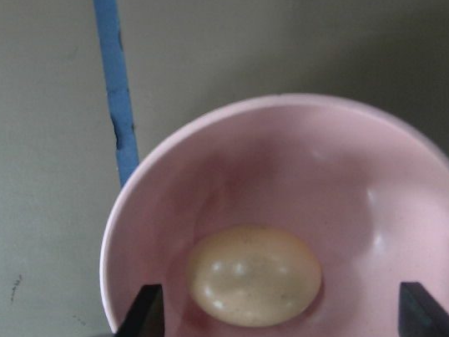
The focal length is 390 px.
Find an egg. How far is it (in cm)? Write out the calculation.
Pixel: (254, 275)
Edges: (187, 275), (321, 275)
Span in the image = 321 − 187 = 134 px
Physical span ≈ 5.9 cm
Depth = focal length × physical span ÷ span in the image = 390 × 5.9 ÷ 134 = 17.2 cm
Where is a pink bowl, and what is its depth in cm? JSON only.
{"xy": [328, 169], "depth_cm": 17.1}
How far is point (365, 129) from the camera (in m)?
0.131
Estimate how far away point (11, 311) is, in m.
0.204
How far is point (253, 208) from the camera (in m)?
0.181
